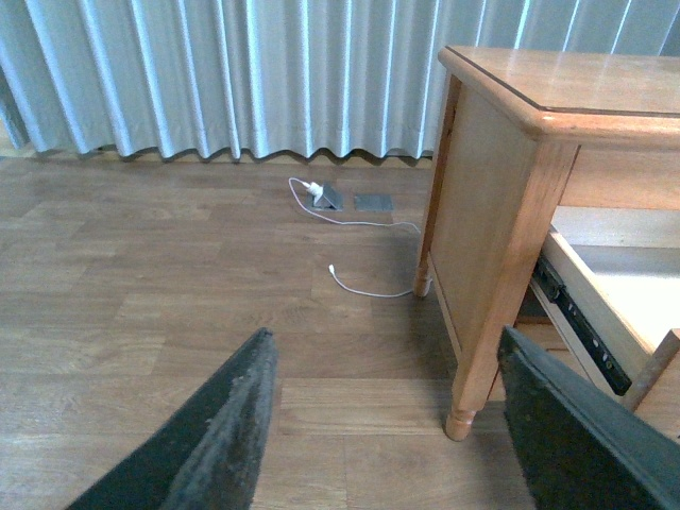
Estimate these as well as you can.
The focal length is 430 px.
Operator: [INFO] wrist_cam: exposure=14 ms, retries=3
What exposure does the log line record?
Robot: The log line records an exposure of 14 ms.
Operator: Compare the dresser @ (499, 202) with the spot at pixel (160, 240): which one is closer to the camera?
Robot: the dresser @ (499, 202)
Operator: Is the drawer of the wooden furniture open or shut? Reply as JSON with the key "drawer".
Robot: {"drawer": "open"}
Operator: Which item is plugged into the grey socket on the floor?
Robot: A white plug
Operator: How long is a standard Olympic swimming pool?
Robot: 50 metres
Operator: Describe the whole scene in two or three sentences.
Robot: A room with a brown wood-look floor has a piece of wooden furniture on the right and pale blue-grey curtains along the back. Some white cable lies on the floor, and two dark gripper fingers reach in from the bottom of the view.
